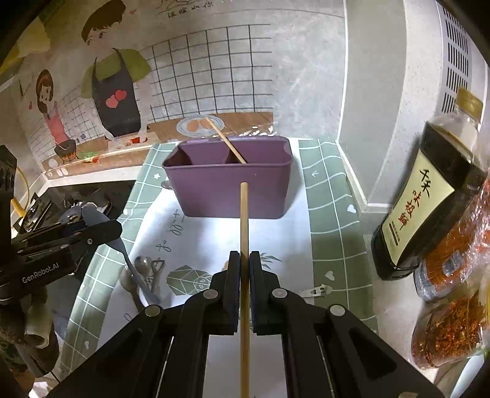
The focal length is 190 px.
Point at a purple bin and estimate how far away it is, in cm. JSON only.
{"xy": [205, 173], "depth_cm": 24.8}
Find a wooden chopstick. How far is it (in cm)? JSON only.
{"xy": [223, 137], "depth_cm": 28.5}
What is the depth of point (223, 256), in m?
0.265
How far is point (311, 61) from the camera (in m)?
0.254
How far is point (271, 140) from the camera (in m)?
0.282
